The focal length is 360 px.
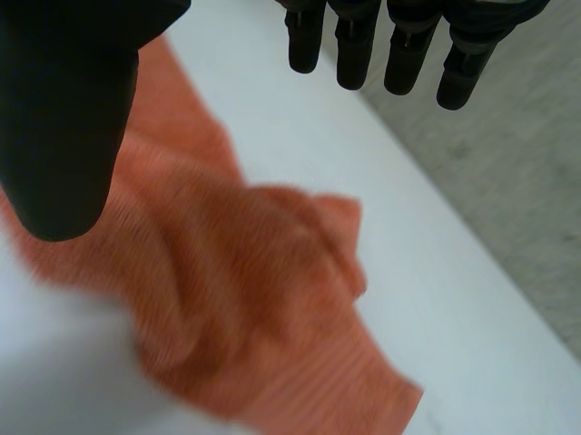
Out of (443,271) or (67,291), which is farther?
(443,271)

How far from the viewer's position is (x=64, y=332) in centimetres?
18.5

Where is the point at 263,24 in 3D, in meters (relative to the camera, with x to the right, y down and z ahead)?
(-0.038, -0.305, 0.567)

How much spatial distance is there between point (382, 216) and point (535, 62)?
32.9 cm

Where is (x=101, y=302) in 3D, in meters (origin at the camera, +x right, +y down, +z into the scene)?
(-0.106, 0.050, 0.203)

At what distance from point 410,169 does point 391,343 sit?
357 millimetres

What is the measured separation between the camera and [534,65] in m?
0.510

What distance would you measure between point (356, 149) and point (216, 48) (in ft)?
0.760

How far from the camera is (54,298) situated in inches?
7.51

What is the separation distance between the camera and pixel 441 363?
0.348 m

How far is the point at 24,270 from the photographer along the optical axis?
0.624 ft

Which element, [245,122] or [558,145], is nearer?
[245,122]

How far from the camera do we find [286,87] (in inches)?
19.37

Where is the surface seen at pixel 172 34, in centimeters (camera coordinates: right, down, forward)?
(-13.1, -20.4, 40.3)

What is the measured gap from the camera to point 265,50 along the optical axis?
51.9 cm

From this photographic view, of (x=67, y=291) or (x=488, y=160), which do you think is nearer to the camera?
(x=67, y=291)

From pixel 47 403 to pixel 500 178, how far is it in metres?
0.626

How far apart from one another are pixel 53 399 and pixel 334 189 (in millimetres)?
325

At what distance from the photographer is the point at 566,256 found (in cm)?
53.8

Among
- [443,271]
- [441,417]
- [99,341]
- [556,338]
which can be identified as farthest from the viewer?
[556,338]

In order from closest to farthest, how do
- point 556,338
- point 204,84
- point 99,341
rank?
point 99,341 → point 204,84 → point 556,338

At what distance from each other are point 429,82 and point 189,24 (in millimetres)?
399

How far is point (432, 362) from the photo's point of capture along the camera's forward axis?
0.342 metres
